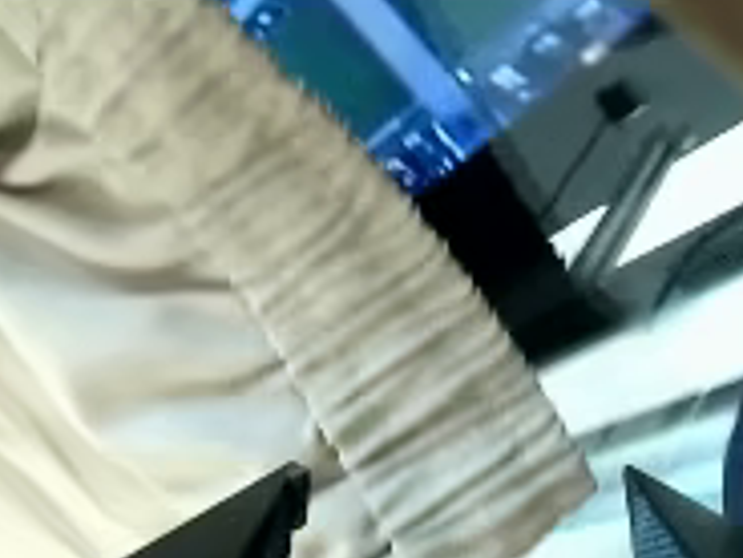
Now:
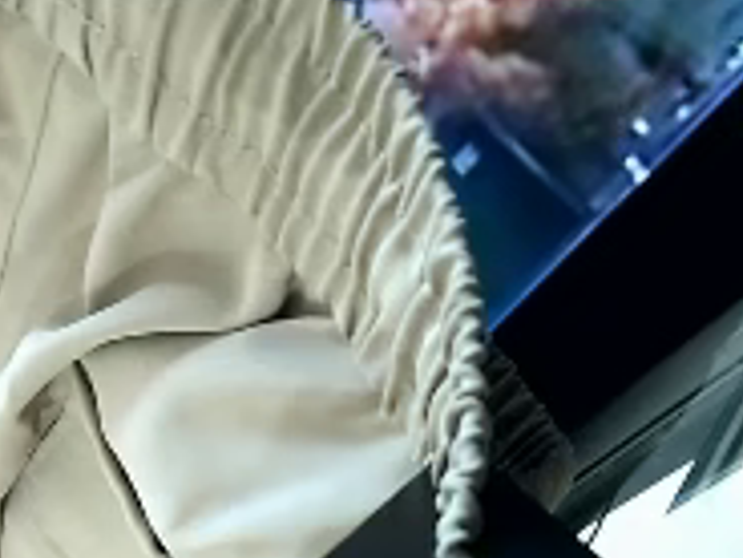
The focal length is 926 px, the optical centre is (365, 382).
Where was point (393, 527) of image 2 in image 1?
on the gripper
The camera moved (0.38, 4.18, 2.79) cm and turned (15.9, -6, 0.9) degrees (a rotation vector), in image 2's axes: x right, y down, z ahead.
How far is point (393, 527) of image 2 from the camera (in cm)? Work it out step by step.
Same point in image 1: it moves with the camera, so can't triangulate
Estimated depth ≈ 13.6 cm
